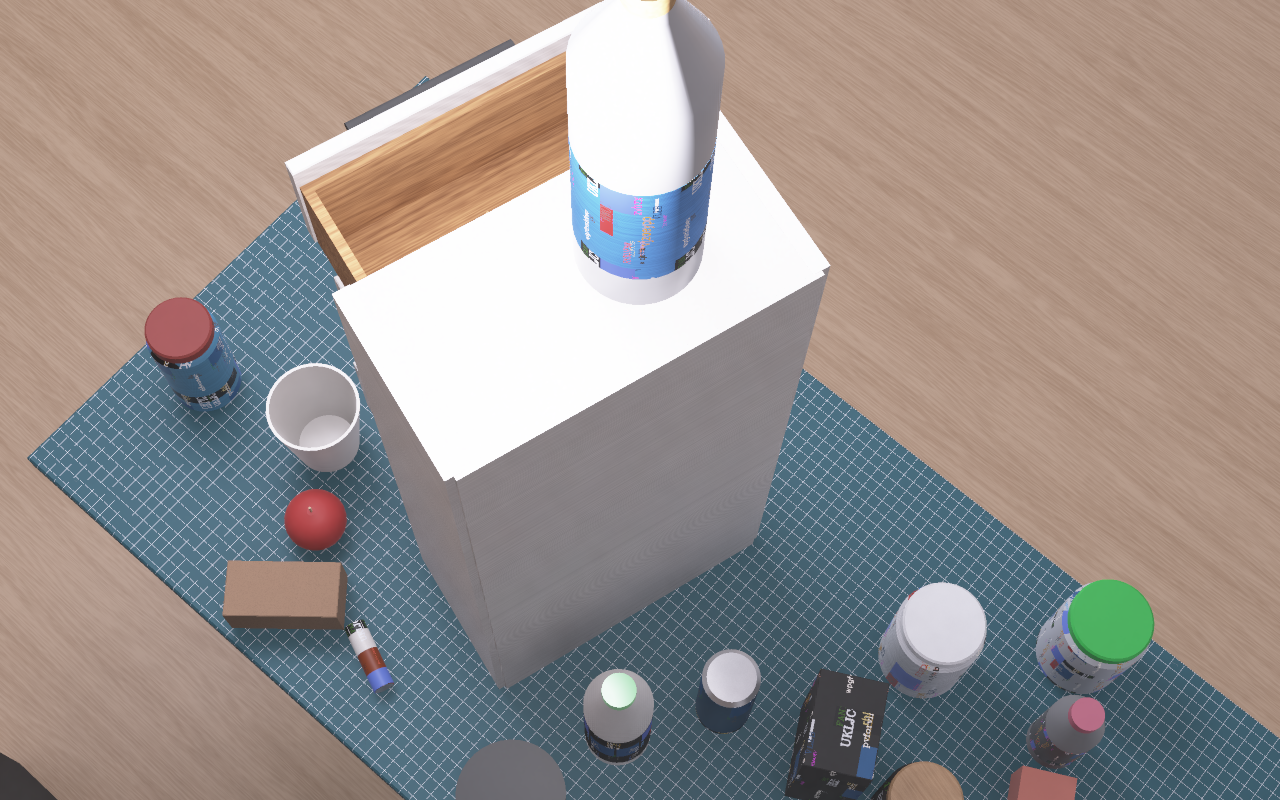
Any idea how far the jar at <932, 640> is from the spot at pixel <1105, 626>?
About 16cm, straight-line.

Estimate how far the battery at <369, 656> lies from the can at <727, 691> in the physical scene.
36cm or so.

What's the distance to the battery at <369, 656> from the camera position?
Somewhere near 172cm.

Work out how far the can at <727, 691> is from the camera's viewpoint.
It's 160cm away.

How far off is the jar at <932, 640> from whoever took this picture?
161cm, roughly.

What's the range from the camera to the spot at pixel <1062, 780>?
Its depth is about 166cm.

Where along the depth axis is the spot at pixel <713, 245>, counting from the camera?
It's about 121cm away.

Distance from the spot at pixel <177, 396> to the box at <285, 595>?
approx 25cm

